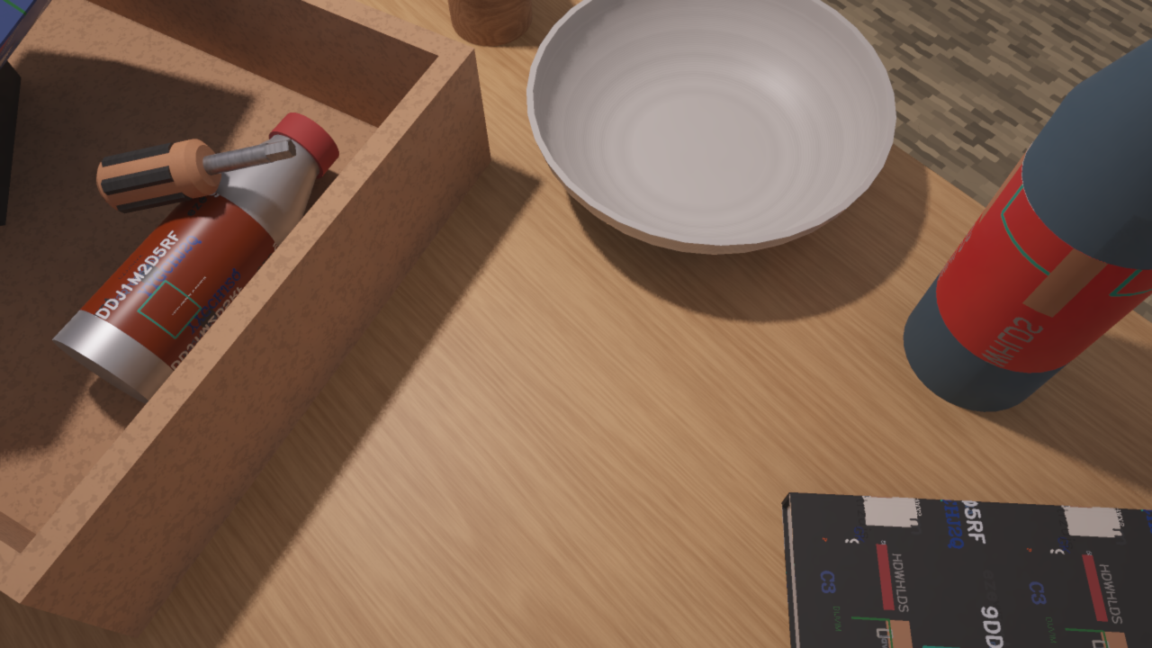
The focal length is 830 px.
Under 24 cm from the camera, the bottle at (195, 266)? no
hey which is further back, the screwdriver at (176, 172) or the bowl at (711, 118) the bowl
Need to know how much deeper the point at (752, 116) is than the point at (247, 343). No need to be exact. 13 cm
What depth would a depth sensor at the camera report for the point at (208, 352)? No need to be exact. 29 cm
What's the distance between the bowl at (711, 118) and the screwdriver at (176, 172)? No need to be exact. 25 cm
